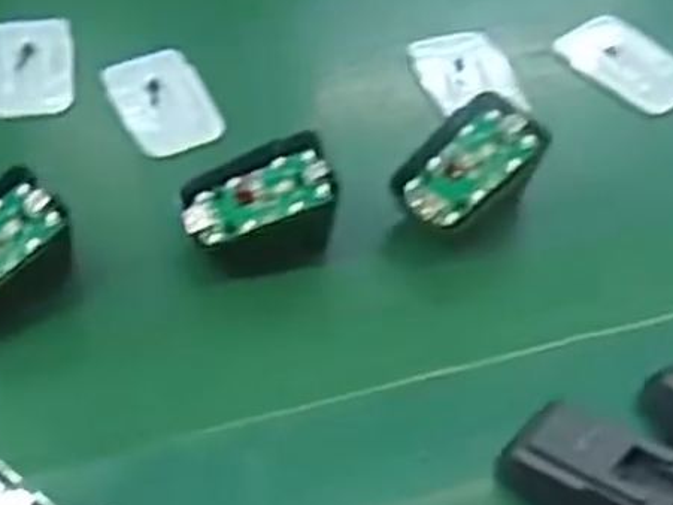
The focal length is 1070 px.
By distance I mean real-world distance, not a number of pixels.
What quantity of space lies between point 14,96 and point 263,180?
0.496ft

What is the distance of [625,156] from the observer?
554 millimetres

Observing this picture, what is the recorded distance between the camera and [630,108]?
21.91 inches

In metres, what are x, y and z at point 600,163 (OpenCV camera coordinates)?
(0.131, -0.044, 0.549)

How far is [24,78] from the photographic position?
1.756ft

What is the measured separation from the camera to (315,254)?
49.3 cm

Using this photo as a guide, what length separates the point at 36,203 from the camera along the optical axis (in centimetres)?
44.4

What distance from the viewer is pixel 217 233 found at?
461 mm

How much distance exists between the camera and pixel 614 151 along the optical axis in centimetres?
55.1

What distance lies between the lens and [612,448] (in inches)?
15.67

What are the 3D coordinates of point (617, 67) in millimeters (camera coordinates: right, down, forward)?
(146, -96, 579)

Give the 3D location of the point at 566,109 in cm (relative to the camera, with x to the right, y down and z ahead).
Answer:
(11.4, -7.1, 55.1)

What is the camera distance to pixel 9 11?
2.184 feet
